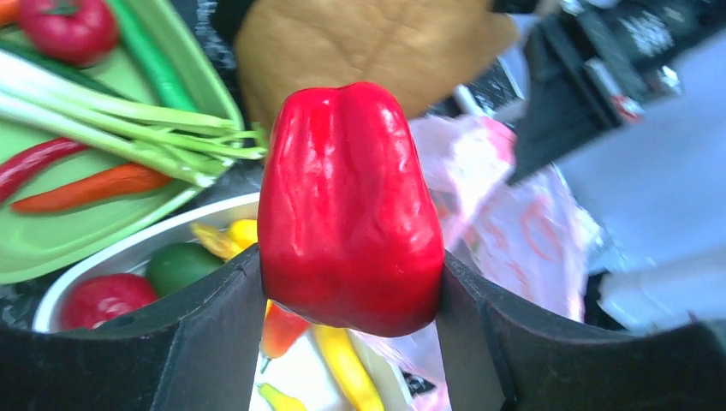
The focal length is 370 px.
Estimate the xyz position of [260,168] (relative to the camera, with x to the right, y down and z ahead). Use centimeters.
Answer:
(-12.3, -5.3, 47.8)

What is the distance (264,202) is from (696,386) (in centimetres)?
11.2

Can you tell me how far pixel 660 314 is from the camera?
0.452 m

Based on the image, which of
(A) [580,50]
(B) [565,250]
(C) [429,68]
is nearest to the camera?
(A) [580,50]

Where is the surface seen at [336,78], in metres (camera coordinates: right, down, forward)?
(-0.019, -0.129, 0.363)

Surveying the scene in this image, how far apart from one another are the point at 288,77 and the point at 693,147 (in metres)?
0.689

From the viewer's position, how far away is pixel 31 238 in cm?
35.5

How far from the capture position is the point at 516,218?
32.1 cm

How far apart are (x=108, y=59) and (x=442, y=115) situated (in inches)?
19.26

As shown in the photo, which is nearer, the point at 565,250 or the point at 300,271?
the point at 300,271

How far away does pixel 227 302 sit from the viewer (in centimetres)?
9.6

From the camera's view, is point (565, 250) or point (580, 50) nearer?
point (580, 50)

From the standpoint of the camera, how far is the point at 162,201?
15.64 inches

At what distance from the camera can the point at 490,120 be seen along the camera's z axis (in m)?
0.279

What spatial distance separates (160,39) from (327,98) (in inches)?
15.50

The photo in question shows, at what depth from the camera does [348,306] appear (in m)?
0.122

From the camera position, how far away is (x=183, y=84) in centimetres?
42.7

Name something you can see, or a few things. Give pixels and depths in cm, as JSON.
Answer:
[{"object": "tomato", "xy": [68, 26], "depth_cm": 35.5}, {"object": "glossy red pepper", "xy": [347, 205], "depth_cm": 12.0}]
